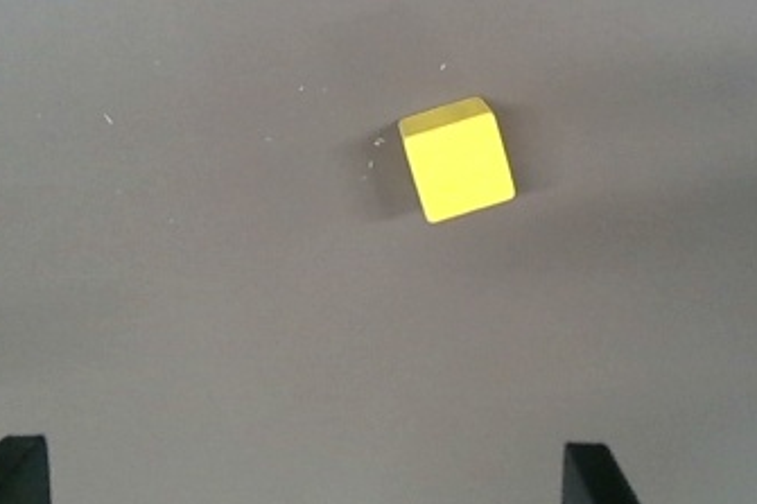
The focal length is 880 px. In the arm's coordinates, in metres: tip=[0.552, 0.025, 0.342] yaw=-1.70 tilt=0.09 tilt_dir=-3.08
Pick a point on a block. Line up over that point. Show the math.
Block: at (455, 163)
Going straight down, the gripper lands at: (335, 128)
Offset right in the picture: about 0.062 m
Offset up in the picture: about -0.010 m
Picture right, in the arm's axes = (cos(yaw), sin(yaw)) = (cos(-1.70), sin(-1.70)) = (-0.129, -0.992)
Picture up, in the arm's axes = (-sin(yaw), cos(yaw)) = (0.992, -0.129)
Move = offset right * picture right + offset up * picture up = 0.062 * (-0.129, -0.992) + (-0.010) * (0.992, -0.129) = (-0.018, -0.060) m
New position = tip + move = (0.552, 0.025) + (-0.018, -0.060) = (0.534, -0.035) m
Distance to move = sqrt((-0.018)^2 + (-0.060)^2) = 0.063 m
Lined up before the move (within 0.02 m)? 0.063 >= 0.02, so no
